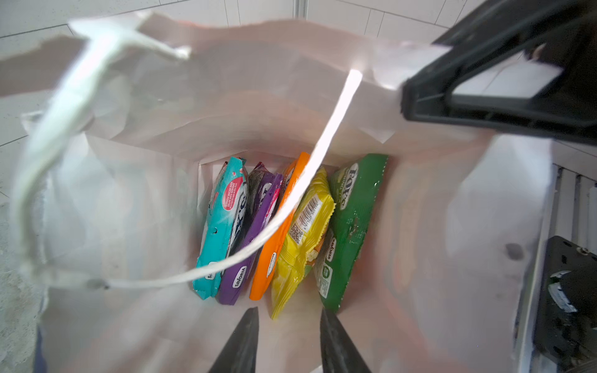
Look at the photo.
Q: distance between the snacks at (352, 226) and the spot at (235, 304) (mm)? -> Approx. 154 mm
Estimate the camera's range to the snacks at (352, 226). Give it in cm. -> Approx. 20.0 cm
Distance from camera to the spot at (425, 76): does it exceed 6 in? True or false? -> False
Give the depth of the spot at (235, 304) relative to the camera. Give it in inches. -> Approx. 9.3 in
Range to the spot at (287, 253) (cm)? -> Approx. 21.7 cm
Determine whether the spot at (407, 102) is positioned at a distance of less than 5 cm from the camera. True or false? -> False
